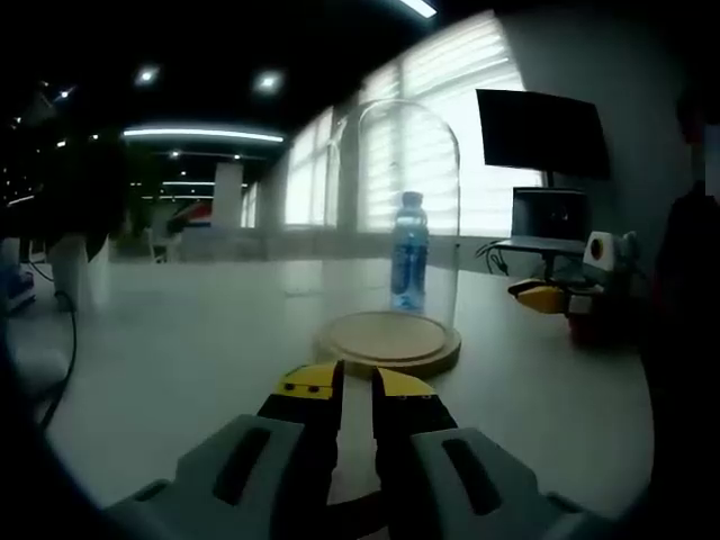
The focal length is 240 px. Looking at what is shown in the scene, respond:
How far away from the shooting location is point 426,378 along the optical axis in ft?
0.66

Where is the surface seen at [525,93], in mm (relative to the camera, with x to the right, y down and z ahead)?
(707, -749, 677)

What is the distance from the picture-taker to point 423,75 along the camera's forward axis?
1.62 metres

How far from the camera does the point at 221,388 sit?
155mm

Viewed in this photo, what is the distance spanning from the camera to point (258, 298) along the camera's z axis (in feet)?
1.48

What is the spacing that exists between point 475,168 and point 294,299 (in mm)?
1435

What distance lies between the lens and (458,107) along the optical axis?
54.89 inches

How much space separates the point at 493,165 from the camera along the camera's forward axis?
32.16 inches

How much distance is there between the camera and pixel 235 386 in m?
0.16

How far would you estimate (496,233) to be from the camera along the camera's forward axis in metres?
1.28

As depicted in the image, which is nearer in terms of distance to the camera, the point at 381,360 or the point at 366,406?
the point at 366,406

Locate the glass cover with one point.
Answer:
[399, 214]

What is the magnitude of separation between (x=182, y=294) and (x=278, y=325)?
30.2cm

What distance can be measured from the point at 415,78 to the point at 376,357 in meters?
2.37

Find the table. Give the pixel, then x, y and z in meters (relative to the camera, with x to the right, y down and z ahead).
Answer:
(169,338), at (-0.252, 0.096, 0.216)

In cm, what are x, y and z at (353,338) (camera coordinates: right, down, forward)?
(-1.4, 8.5, 26.2)

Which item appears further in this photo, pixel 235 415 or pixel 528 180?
pixel 528 180

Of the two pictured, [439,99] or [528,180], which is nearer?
[528,180]

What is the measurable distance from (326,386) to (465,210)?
1.58 m
